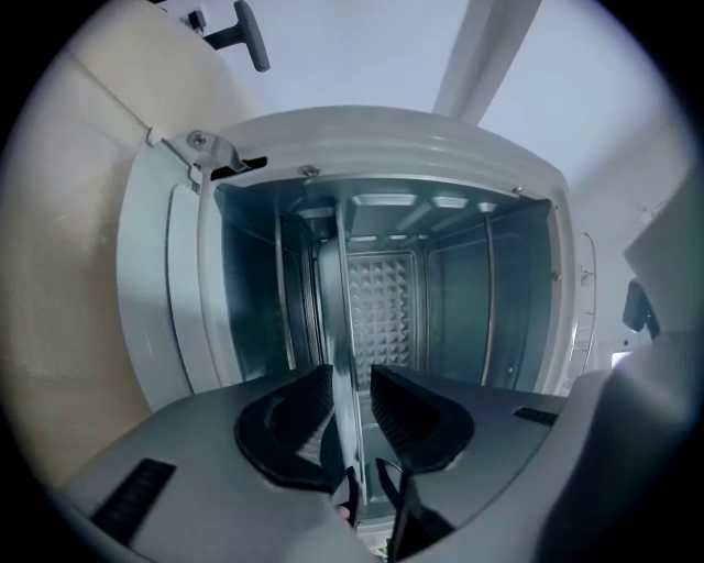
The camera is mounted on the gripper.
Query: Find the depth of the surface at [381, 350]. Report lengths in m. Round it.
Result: It's roughly 0.32 meters from the lens.
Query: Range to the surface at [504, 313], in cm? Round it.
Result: Close to 13 centimeters.
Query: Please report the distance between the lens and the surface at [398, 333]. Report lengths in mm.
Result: I'd estimate 319 millimeters.
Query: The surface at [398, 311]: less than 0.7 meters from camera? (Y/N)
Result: Y
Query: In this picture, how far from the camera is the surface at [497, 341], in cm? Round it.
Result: Its depth is about 14 centimeters.
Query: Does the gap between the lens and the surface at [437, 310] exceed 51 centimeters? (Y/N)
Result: N
